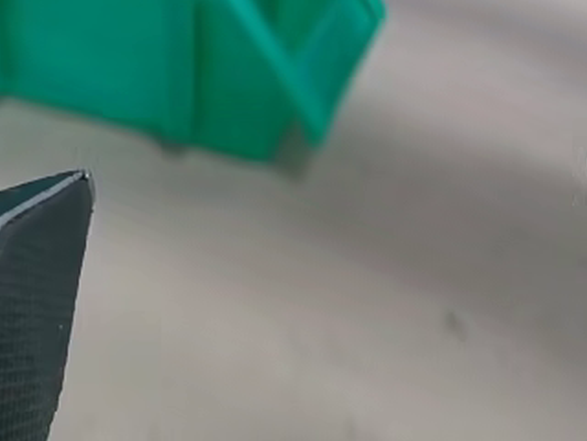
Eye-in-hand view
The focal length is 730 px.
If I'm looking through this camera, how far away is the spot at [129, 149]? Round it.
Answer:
29 centimetres.
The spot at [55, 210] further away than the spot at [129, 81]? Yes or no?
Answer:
No.
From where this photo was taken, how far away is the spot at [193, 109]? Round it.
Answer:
28 centimetres.
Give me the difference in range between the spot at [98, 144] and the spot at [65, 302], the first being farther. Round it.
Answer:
20 centimetres.
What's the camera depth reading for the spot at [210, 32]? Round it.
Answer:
25 centimetres.
